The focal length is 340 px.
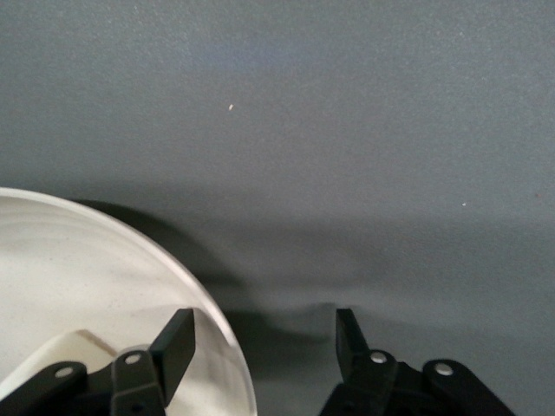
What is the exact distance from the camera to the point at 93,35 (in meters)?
0.137

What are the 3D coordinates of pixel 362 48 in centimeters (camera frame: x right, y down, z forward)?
(3.4, -6.5, 13.6)

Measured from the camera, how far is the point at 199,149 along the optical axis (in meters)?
0.146

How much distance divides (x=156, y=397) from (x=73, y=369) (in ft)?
0.124

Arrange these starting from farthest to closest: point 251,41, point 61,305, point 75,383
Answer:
point 61,305, point 251,41, point 75,383

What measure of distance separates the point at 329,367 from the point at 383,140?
114mm

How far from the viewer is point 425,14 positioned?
133 mm

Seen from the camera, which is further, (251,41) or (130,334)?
(130,334)

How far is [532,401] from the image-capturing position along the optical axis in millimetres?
171

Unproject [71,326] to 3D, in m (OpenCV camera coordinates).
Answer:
(-0.102, 0.057, 0.162)

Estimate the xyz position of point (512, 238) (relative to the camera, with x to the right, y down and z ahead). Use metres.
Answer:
(0.106, 0.014, 0.152)

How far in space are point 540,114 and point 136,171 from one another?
175mm

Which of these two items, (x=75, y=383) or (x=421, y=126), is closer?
(x=75, y=383)

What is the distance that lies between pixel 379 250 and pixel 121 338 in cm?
13.1

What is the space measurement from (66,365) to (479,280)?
0.566 ft

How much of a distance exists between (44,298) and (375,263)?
0.518ft

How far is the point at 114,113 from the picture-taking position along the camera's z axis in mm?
144

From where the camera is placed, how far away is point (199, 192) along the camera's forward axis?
0.494 ft

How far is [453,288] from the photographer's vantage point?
0.519 ft

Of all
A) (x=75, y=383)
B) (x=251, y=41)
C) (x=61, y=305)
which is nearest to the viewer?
(x=75, y=383)

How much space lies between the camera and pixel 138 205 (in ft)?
0.500

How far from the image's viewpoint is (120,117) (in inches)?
5.67
